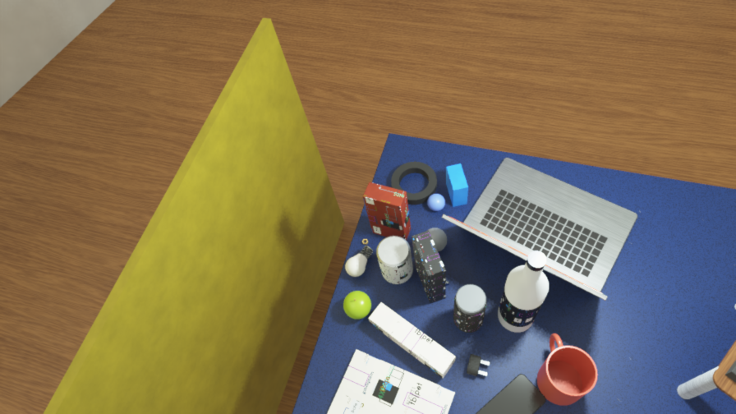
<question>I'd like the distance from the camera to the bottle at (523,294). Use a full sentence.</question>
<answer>The bottle at (523,294) has a depth from the camera of 92.6 cm.</answer>
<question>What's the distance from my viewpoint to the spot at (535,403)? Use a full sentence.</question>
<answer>Judging by eye, the spot at (535,403) is 101.5 cm from the camera.</answer>
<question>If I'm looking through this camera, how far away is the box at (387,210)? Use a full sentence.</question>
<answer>From the lens, the box at (387,210) is about 112.2 cm away.</answer>
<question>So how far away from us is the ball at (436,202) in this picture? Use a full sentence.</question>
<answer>The ball at (436,202) has a depth from the camera of 123.2 cm.</answer>
